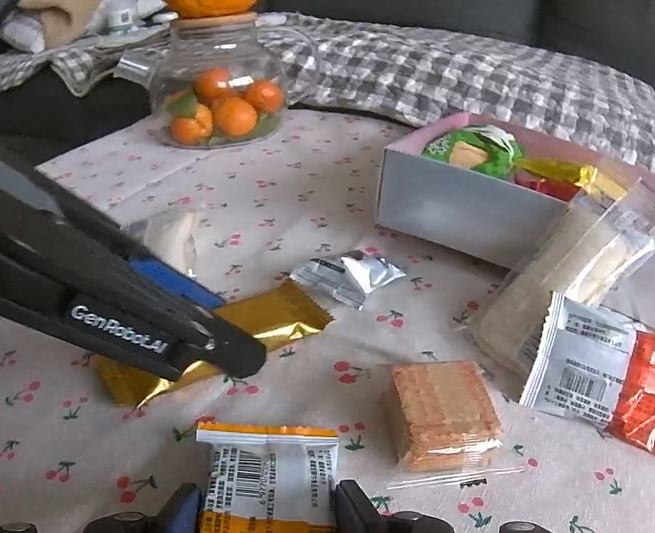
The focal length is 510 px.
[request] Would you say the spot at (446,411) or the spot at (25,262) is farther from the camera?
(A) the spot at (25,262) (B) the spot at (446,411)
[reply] (B) the spot at (446,411)
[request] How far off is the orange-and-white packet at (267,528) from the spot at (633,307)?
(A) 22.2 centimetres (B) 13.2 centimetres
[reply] (A) 22.2 centimetres
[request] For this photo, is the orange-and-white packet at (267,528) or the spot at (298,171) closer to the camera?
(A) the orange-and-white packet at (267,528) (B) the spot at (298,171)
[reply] (A) the orange-and-white packet at (267,528)
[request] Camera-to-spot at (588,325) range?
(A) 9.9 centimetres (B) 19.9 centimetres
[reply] (B) 19.9 centimetres
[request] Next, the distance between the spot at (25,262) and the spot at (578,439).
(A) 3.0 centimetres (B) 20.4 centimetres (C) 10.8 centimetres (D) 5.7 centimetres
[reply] (B) 20.4 centimetres
